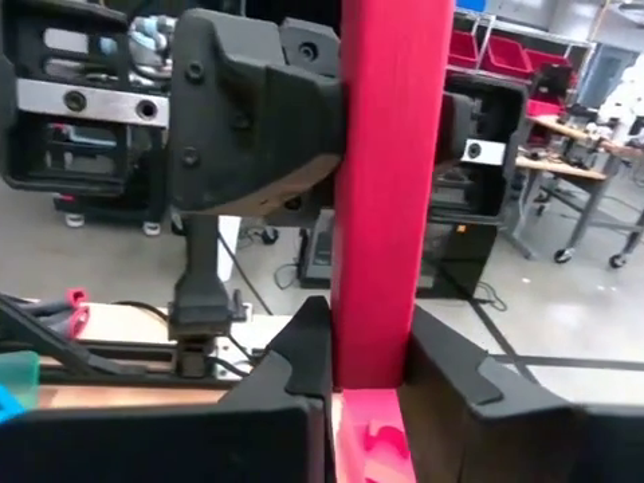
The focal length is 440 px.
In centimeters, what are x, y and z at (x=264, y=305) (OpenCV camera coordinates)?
(-29.8, 33.4, 227.5)

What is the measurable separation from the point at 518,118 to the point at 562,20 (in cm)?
598.4

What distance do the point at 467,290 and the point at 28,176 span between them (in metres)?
2.81

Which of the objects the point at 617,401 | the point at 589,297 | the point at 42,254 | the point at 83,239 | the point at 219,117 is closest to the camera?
the point at 219,117

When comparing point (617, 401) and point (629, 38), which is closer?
point (617, 401)

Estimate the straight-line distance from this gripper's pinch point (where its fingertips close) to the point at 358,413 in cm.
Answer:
53.5

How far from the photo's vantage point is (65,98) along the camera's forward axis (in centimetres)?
13.3

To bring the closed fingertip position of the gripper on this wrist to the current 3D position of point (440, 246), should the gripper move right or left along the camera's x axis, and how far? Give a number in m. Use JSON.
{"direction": "right", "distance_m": 0.687}

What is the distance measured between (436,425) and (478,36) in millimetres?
5042

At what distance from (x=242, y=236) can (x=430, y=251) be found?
4.032 feet

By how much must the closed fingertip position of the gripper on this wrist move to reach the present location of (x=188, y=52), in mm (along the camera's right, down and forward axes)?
(-50, -73, 15)

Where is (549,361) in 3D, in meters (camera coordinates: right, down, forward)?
(1.225, 0.646, 2.298)

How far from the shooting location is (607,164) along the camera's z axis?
10.677 feet

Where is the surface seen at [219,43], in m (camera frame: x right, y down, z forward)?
(-0.029, -0.055, 0.121)

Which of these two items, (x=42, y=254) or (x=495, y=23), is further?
(x=495, y=23)

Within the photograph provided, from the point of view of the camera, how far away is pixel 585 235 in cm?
414.4

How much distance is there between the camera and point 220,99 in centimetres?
12.8

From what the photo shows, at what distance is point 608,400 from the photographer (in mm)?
2092

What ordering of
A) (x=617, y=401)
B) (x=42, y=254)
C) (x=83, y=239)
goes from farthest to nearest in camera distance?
(x=83, y=239)
(x=42, y=254)
(x=617, y=401)

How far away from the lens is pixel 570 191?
12.805 feet

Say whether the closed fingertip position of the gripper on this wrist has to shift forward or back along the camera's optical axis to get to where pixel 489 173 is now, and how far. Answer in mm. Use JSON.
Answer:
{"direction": "forward", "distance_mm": 74}

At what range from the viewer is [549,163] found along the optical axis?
3254mm

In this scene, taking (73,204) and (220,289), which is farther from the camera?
(73,204)

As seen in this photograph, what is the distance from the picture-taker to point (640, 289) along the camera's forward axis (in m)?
3.32

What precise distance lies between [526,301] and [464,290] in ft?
1.55

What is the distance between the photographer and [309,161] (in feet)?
0.29

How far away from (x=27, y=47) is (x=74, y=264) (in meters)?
2.49
